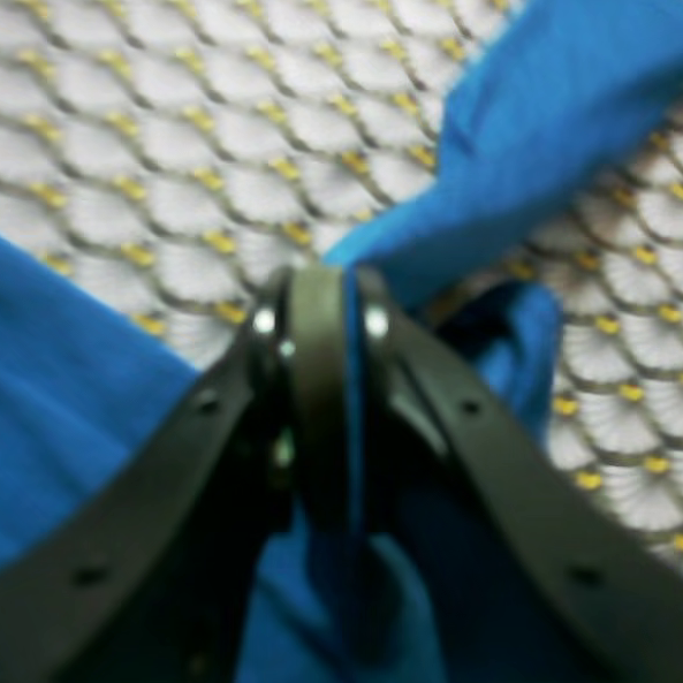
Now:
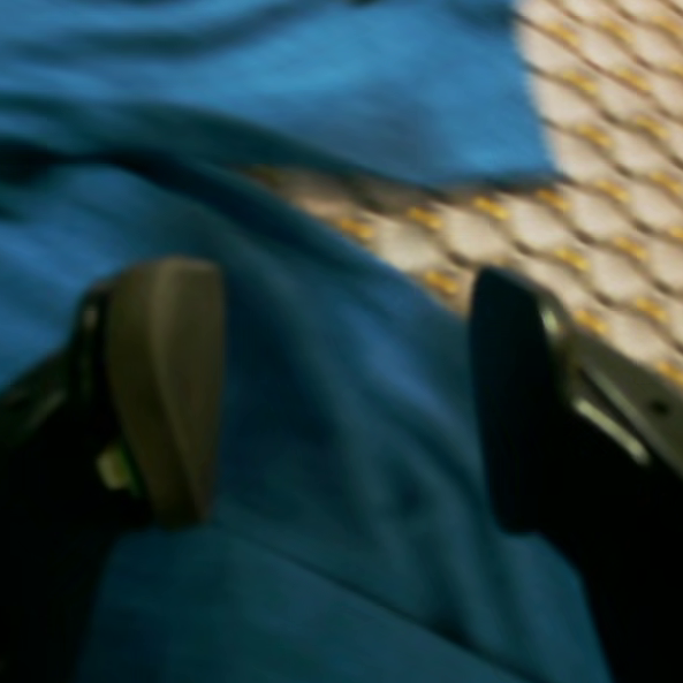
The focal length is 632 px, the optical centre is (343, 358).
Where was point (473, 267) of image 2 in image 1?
hidden
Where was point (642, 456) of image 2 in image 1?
on the gripper
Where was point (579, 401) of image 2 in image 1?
on the gripper
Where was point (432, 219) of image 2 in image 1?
hidden
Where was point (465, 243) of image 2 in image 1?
hidden
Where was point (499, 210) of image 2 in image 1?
hidden
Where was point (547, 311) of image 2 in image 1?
on the gripper
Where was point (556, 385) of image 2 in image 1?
on the gripper
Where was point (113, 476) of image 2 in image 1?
on the gripper
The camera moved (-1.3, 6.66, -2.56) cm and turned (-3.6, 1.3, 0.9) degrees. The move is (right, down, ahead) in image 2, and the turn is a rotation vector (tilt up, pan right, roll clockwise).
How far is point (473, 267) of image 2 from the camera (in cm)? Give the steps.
In image 1: hidden, so can't triangulate
Depth ≈ 23.8 cm
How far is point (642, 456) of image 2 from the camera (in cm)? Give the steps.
In image 1: it moves with the camera, so can't triangulate
Depth ≈ 7.1 cm
